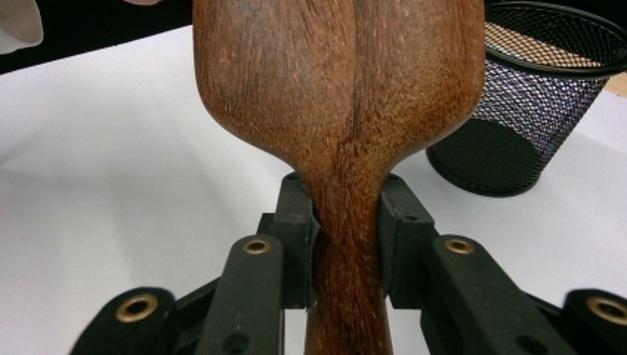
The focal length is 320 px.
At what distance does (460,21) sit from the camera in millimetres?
81

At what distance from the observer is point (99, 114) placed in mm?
302

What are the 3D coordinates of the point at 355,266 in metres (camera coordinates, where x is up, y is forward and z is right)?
(-0.022, 0.079, 0.010)

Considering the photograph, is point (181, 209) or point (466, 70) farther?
point (181, 209)

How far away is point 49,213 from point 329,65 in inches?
9.60

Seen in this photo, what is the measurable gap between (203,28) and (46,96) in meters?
0.345

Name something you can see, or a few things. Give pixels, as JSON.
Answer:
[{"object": "mesh cup", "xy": [533, 95]}]

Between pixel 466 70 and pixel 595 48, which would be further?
pixel 595 48

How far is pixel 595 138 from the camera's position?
0.859ft

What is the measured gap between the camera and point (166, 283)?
188mm

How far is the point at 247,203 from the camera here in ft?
0.742

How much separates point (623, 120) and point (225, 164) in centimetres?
34.0

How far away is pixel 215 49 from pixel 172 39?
385 millimetres

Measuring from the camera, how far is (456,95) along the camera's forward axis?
0.082 m

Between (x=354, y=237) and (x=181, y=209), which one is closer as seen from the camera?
(x=354, y=237)

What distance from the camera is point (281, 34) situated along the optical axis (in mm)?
81

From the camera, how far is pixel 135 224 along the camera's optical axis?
0.216m

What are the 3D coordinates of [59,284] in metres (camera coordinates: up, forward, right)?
(-0.064, 0.189, -0.150)
